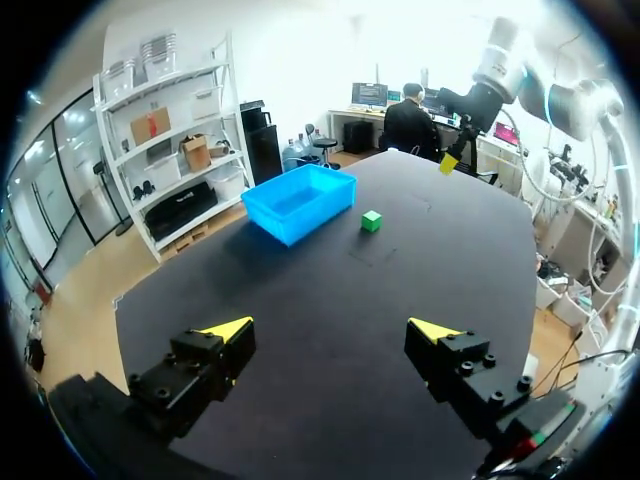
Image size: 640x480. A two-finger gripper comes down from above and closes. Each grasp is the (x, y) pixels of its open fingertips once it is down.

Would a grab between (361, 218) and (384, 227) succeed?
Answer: Yes

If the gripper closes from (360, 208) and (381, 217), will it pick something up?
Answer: No

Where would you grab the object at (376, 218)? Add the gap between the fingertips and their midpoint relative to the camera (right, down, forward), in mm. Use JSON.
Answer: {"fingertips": [[364, 233], [383, 218]], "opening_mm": 74, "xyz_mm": [95, -42, 442]}

